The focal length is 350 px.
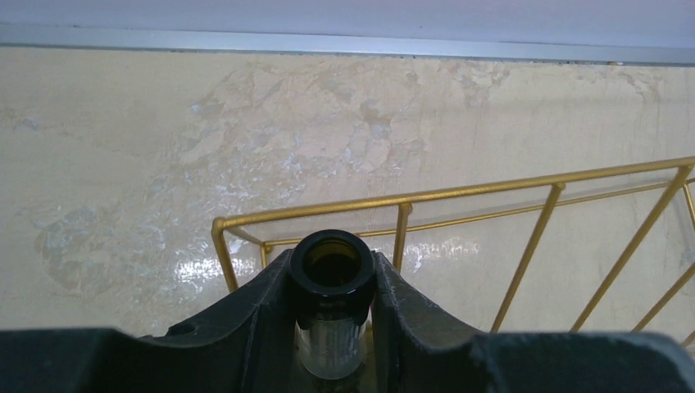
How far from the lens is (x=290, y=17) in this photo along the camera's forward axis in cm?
38.0

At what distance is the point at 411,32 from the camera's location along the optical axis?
16.05 inches

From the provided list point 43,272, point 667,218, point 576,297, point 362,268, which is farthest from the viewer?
point 667,218

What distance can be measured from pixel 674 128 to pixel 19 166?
0.74m

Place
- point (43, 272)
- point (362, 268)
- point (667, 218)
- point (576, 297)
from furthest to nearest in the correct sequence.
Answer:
1. point (667, 218)
2. point (576, 297)
3. point (43, 272)
4. point (362, 268)

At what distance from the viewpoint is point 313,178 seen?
0.37 meters

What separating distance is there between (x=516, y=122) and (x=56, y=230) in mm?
495

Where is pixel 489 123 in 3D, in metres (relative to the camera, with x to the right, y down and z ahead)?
(0.160, -0.089, 0.411)

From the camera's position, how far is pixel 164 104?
1.173ft

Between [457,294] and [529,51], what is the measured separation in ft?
1.02

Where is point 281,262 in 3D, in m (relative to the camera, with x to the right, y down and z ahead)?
(-0.026, 0.023, 0.127)

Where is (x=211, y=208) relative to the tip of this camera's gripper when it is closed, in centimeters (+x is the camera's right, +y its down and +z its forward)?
(-13.3, -1.5, 20.1)

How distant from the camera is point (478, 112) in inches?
16.18

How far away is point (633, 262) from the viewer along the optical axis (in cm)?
41.3

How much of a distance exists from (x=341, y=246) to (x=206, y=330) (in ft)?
0.21

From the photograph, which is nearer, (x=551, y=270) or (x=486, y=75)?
(x=551, y=270)

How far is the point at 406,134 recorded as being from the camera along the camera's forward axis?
393mm

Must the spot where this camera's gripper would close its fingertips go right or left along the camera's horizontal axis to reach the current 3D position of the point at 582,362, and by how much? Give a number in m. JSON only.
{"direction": "right", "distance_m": 0.029}

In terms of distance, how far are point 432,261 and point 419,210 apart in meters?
0.06

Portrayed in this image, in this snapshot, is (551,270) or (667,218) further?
(667,218)

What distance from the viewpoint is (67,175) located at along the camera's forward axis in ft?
1.09

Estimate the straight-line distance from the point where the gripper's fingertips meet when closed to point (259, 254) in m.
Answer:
0.22

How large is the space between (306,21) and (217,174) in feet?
0.64

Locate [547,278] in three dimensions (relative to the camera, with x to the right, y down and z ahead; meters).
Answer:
(0.218, 0.089, 0.393)

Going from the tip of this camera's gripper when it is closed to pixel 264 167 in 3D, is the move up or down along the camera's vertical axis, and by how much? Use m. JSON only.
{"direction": "up", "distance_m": 0.057}

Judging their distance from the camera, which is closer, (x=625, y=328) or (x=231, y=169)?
(x=231, y=169)

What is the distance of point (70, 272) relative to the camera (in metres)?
0.32
